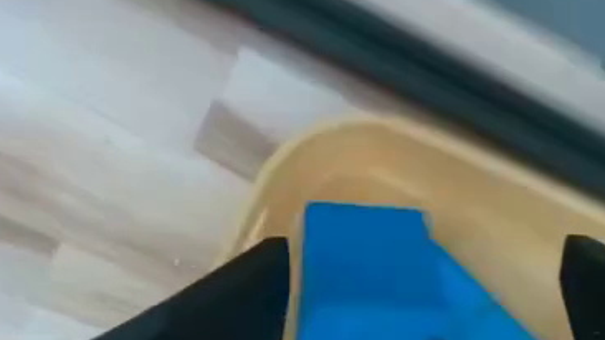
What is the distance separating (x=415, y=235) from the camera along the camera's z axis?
169 mm

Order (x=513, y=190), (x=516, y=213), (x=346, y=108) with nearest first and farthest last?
(x=513, y=190) → (x=516, y=213) → (x=346, y=108)

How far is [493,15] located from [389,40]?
0.038 meters

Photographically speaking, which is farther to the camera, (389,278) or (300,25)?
(300,25)

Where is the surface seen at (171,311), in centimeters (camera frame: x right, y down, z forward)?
(-1.8, 1.9, 7.5)

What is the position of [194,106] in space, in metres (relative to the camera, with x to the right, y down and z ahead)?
(-0.036, -0.022, 0.188)

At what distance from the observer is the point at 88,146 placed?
19.0 cm

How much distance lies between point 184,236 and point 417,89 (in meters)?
0.094

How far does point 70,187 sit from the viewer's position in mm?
190

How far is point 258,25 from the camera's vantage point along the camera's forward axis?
0.186 meters

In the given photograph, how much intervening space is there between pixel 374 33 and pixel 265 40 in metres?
0.039

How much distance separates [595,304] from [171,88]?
5.85 inches

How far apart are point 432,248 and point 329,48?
0.073 m

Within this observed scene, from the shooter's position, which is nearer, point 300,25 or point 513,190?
point 513,190

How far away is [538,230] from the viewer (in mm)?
168

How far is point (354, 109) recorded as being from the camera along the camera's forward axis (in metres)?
0.187

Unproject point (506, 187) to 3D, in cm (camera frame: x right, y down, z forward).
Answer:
(5.6, 0.5, 13.9)

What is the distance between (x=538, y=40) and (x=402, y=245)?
0.086 metres

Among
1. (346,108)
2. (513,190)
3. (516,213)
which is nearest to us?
(513,190)

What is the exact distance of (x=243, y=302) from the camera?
80 mm

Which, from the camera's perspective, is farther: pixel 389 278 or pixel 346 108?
pixel 346 108

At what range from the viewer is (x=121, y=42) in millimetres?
188

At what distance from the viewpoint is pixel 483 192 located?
0.508ft
